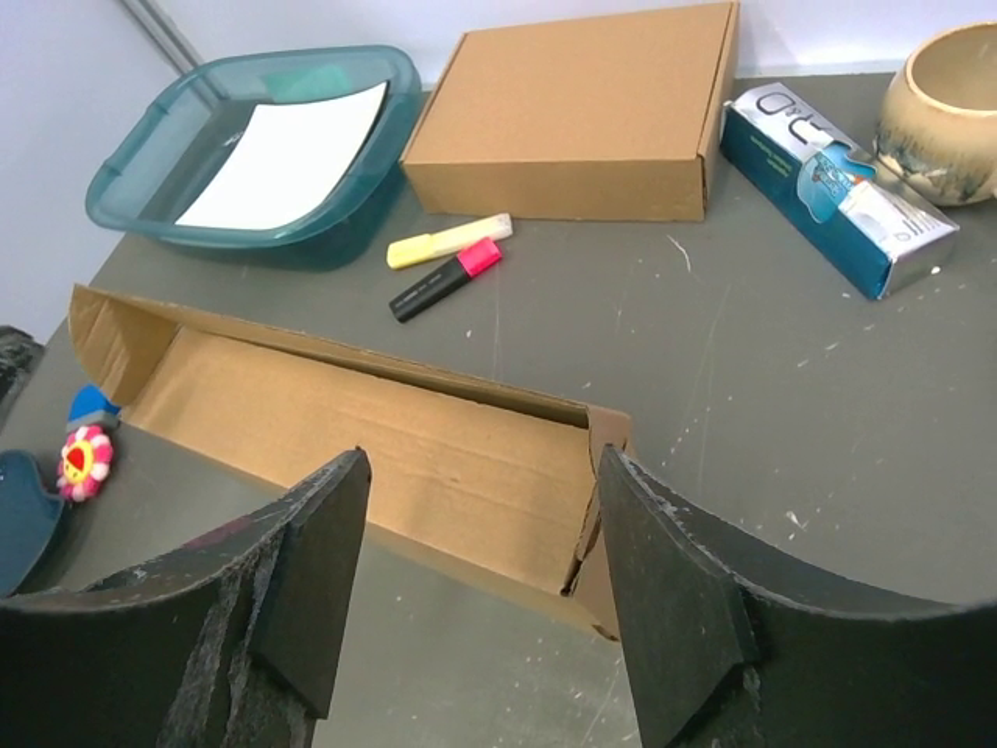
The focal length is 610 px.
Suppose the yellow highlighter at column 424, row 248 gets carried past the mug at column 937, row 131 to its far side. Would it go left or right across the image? right
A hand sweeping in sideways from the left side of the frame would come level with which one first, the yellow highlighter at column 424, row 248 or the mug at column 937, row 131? the yellow highlighter
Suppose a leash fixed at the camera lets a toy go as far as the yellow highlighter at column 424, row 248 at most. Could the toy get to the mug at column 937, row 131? yes
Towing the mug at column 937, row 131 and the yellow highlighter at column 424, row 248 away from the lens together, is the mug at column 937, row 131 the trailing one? yes
